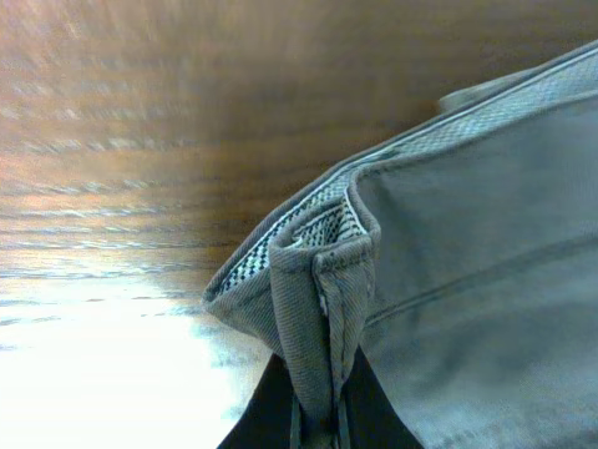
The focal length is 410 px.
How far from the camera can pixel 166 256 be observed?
0.408ft

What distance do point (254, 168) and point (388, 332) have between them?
0.226ft

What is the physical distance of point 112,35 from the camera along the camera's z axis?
0.115m

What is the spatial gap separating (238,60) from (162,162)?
3.8 centimetres

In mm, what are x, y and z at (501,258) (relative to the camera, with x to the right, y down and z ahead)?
(71, 12, 138)

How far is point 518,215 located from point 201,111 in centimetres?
11.1

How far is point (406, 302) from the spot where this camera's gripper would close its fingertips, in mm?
51

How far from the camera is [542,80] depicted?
0.134 metres

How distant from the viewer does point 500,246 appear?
0.450 feet

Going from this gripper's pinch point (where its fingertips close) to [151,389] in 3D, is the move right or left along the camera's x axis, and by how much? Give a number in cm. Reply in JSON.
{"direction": "left", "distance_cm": 5.0}

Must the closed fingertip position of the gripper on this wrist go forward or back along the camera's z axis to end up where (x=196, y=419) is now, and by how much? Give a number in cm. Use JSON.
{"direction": "forward", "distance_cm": 3.6}

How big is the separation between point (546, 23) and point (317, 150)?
3.71 inches

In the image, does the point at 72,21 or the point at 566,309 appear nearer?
the point at 72,21

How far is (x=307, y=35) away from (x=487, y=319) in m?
0.113

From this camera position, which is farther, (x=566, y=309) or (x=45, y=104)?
(x=566, y=309)

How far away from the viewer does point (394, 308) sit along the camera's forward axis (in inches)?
5.22

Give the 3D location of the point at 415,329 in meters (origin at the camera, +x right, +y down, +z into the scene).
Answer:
(0.040, 0.036, 0.135)

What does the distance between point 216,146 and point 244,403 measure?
8.3 cm

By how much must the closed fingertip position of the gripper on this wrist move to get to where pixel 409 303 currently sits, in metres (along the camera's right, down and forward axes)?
(0.033, -0.008, 0.039)

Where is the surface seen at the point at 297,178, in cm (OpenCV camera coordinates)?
(0.0, -1.4, 12.8)

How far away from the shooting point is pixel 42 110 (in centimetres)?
11.5

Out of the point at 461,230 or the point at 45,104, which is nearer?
the point at 45,104

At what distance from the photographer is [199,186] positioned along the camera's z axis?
124mm

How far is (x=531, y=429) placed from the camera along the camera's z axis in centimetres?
14.4

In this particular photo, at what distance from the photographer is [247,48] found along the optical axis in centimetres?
12.2
